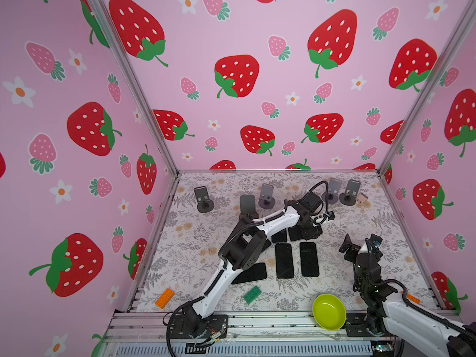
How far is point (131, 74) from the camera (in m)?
0.84
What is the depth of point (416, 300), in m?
0.81
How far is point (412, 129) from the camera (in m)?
1.03
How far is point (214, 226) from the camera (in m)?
1.01
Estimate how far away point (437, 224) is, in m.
0.87
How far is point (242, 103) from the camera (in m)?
0.97
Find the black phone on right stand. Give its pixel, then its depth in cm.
(309, 265), 87.6 cm
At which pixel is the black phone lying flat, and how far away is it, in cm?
(283, 251), 92.7 cm
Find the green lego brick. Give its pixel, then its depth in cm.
(255, 292), 81.8 cm
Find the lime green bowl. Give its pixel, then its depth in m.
(329, 310), 0.779 m
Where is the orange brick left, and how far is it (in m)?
(165, 298), 0.800 m
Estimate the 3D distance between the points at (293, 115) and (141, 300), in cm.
98.6
